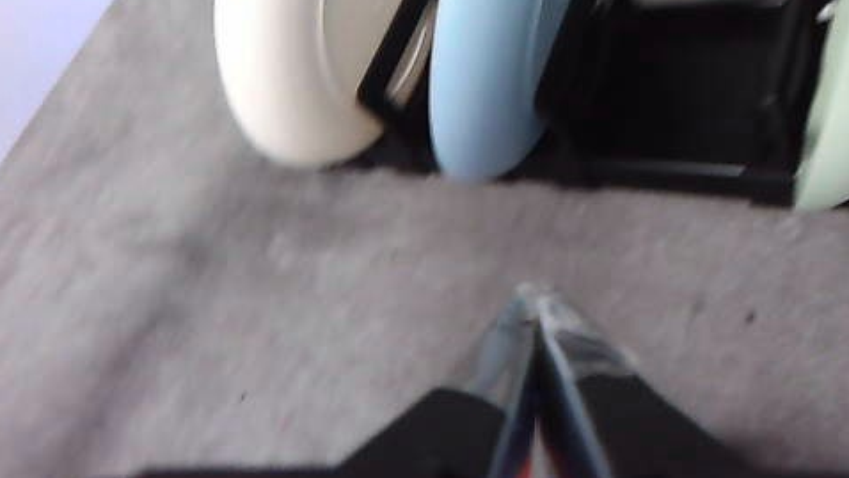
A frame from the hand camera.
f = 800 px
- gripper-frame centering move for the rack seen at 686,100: 3.1 inches right, 2.1 inches down
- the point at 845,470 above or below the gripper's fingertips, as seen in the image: below
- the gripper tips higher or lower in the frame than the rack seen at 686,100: lower
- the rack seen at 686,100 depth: 16.8 inches
